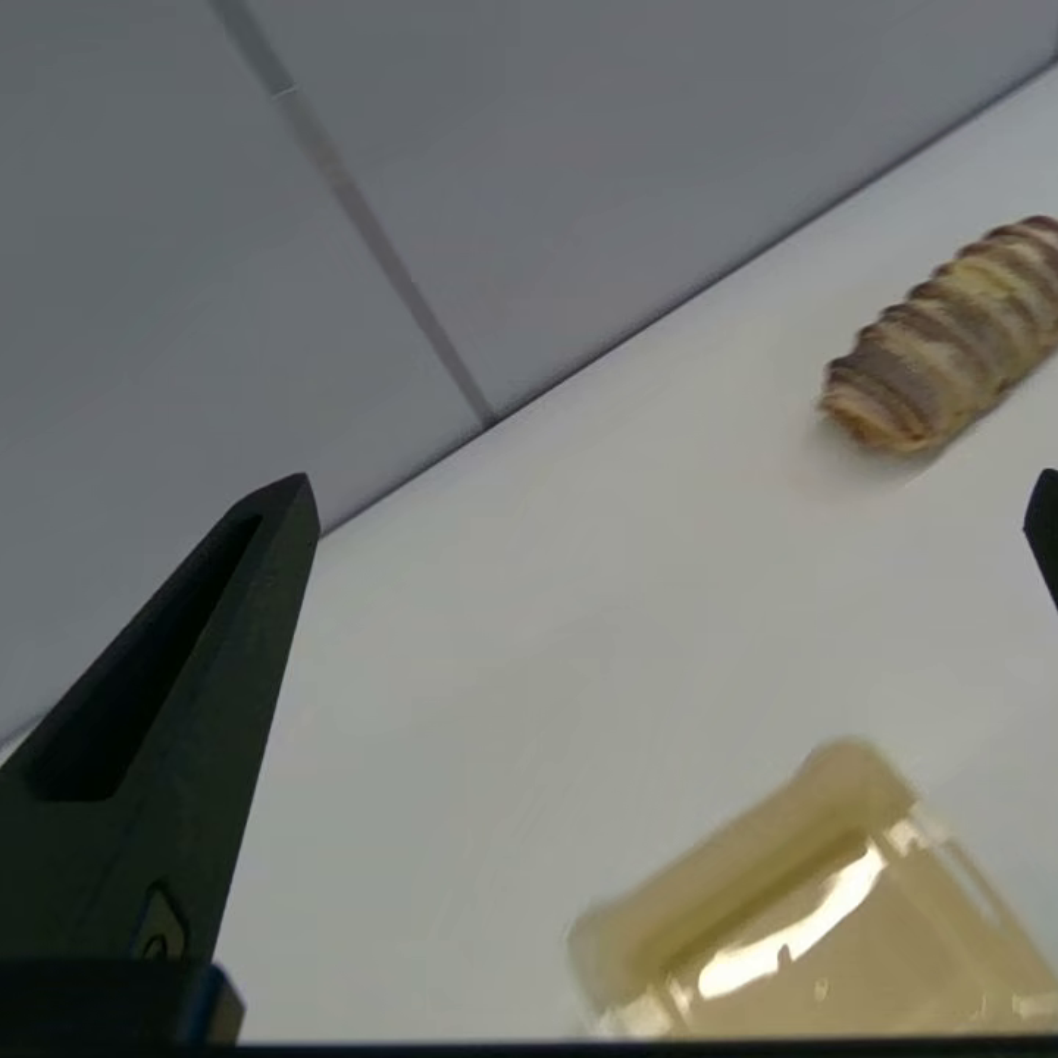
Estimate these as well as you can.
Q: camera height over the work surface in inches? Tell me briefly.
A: The lens's height over the work surface is 16.6 inches.
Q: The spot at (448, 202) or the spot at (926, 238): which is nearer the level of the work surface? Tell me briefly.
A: The one that's lower is the spot at (926, 238).
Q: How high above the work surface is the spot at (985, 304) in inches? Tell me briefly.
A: Relative to the work surface, the height of the spot at (985, 304) is 2.0 inches.
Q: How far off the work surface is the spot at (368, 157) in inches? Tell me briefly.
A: Relative to the work surface, the height of the spot at (368, 157) is 6.8 inches.
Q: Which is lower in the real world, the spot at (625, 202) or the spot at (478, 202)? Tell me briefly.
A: Of the spot at (625, 202) and the spot at (478, 202), the spot at (625, 202) is lower.
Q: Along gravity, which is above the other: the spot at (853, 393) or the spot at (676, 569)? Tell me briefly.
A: Of the spot at (853, 393) and the spot at (676, 569), the spot at (853, 393) is higher.
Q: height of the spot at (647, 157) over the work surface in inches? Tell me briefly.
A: Relative to the work surface, the height of the spot at (647, 157) is 3.7 inches.
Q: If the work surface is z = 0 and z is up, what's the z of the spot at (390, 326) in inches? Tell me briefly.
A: Relative to the work surface, the height of the spot at (390, 326) is 3.7 inches.
